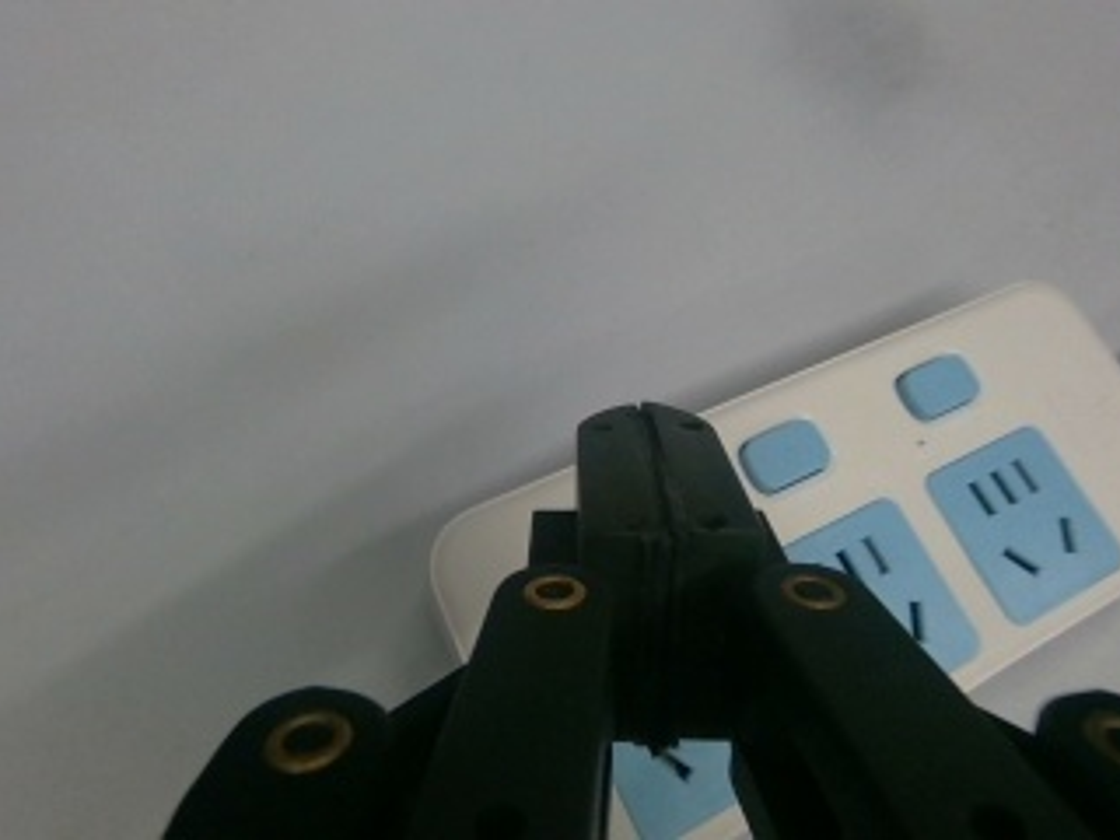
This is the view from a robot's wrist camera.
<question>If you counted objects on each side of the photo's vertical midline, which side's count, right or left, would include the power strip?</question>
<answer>Right</answer>
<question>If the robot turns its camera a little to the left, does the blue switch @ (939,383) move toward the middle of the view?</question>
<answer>No</answer>
